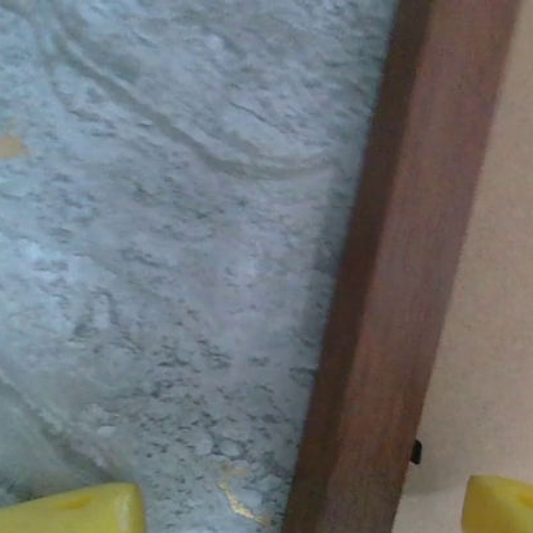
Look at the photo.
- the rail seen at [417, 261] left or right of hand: Right.
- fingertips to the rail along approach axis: 9 mm.
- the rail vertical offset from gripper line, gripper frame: 43 mm up.
